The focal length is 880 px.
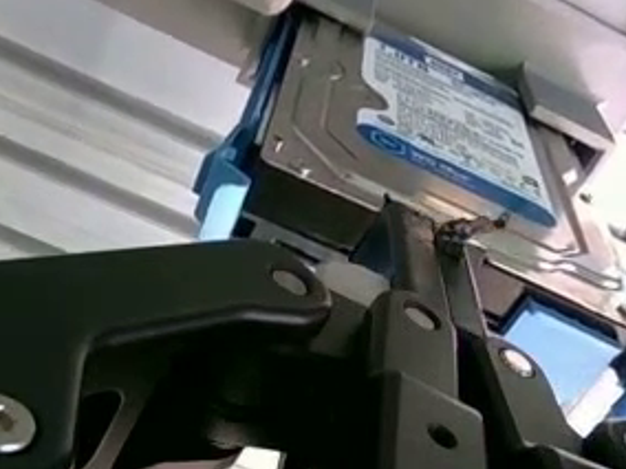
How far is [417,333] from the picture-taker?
116 millimetres

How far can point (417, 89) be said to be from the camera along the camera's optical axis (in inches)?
10.49

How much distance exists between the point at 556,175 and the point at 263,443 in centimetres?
17.2

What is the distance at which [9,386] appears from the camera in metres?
0.077

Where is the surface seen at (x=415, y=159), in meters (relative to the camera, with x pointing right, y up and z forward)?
(0.026, 0.018, 0.218)

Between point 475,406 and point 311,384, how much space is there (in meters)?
0.023

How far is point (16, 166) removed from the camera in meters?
0.364

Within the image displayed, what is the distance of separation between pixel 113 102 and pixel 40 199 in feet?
0.183

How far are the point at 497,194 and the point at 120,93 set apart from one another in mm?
178

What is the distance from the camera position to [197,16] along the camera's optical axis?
32.4 centimetres

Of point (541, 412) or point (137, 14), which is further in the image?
point (137, 14)

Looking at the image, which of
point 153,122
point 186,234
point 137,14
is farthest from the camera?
point 186,234

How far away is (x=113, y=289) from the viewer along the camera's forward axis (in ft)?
0.318

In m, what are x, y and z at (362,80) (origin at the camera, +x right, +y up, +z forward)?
(0.014, 0.043, 0.249)

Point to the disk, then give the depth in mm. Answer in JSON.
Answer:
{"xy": [415, 117], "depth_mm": 245}

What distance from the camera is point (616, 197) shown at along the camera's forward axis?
35.1 cm

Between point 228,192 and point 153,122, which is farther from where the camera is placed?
point 153,122

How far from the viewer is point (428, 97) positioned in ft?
0.863
